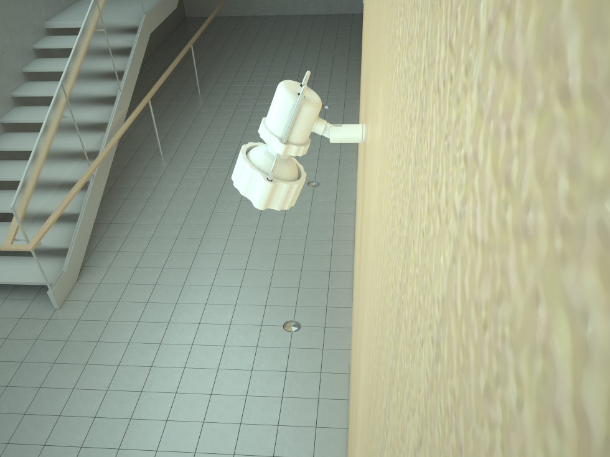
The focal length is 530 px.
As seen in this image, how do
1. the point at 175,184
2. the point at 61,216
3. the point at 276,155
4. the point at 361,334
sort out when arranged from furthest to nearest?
the point at 175,184 > the point at 61,216 > the point at 276,155 > the point at 361,334

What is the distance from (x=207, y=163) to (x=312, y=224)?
2.44 m

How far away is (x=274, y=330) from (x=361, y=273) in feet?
15.3

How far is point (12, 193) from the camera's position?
6.91m

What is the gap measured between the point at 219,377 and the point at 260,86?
786 cm

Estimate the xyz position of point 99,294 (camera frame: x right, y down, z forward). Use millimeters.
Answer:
(-2273, 707, 5889)

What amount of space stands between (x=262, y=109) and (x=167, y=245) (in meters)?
4.44

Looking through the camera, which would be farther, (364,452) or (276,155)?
(276,155)

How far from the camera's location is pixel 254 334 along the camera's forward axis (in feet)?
17.1

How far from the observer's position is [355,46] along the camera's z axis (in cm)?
1347

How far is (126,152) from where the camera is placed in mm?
9091

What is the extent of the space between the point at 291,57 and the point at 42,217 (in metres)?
8.47

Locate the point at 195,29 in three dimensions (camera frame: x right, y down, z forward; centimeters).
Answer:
(-273, -474, 1528)

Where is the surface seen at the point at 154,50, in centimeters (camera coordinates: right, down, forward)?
(-343, -385, 1374)

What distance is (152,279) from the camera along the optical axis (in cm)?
610

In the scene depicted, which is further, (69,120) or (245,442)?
(69,120)

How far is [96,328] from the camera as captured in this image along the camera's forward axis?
5383 millimetres

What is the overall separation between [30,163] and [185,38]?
9.87 m

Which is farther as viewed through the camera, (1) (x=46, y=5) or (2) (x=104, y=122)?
(1) (x=46, y=5)

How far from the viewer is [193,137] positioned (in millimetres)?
9496

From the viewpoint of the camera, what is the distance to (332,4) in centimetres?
1594

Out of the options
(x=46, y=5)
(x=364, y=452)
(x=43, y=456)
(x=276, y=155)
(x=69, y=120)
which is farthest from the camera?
(x=46, y=5)

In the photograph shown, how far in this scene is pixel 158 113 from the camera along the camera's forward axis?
10479 mm
